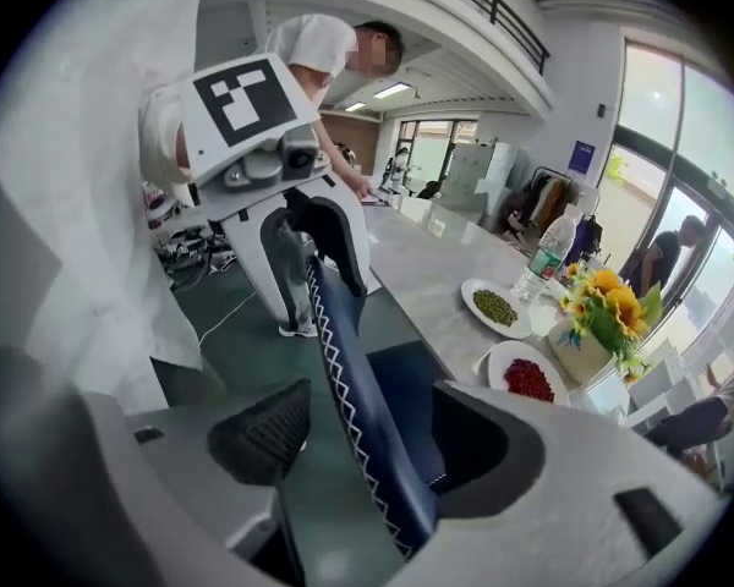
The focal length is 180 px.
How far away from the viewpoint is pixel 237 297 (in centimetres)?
119.3

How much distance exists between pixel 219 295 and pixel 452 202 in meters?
3.912

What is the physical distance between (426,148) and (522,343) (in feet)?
18.011

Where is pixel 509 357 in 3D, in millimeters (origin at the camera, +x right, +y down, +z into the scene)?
(208, 94, 223)

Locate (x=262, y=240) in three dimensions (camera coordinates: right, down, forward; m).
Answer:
(-0.075, -0.038, 0.119)

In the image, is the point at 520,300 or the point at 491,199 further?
the point at 491,199

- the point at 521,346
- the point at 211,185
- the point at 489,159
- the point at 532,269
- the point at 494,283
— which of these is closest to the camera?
the point at 211,185

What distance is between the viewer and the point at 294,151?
98 mm

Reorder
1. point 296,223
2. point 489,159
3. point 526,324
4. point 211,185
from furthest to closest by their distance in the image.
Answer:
point 489,159, point 526,324, point 296,223, point 211,185

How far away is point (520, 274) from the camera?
0.466 metres

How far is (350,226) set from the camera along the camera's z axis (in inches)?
6.02

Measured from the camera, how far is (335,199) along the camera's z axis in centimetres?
14.4

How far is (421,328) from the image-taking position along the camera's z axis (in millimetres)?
257

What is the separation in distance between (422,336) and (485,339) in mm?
108

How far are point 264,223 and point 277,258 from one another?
0.091 feet

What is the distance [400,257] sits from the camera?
40.4 centimetres

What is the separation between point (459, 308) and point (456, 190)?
3823 mm

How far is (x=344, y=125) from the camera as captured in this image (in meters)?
4.462

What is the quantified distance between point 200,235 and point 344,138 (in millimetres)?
5450

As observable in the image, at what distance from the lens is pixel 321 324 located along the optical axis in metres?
0.123

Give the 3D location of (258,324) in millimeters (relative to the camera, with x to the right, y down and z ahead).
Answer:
(-688, 200, 1065)

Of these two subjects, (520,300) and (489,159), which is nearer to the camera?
(520,300)

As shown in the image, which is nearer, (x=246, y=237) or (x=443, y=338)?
(x=246, y=237)
